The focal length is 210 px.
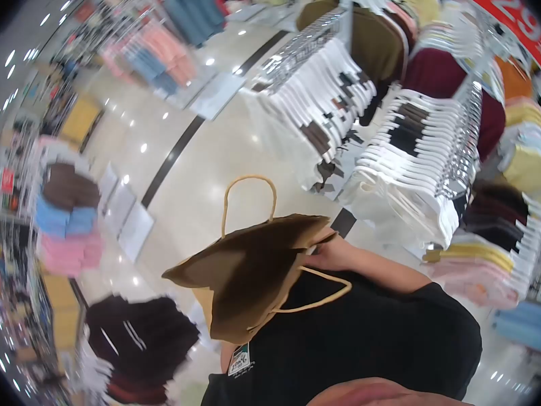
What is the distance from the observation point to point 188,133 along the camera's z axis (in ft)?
6.864

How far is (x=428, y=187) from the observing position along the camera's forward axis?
1.206 ft

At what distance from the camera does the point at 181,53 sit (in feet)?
3.874

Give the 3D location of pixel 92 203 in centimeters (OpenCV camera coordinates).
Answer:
(-149.0, -0.2, 126.7)

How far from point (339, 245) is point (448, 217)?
0.347 metres

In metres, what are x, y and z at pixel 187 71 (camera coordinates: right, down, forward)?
(-0.694, -1.085, 1.374)

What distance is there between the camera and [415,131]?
1.478 ft

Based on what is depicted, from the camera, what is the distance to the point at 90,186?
1.252m

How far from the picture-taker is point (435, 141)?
1.295ft

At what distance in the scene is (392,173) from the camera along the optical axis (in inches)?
17.72

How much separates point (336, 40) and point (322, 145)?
0.360 meters

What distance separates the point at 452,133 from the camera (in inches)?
14.06

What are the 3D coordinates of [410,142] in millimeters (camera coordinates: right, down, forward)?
(373, -163, 450)

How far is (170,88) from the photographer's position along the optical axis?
145.9cm

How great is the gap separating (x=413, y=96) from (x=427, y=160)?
0.828 feet
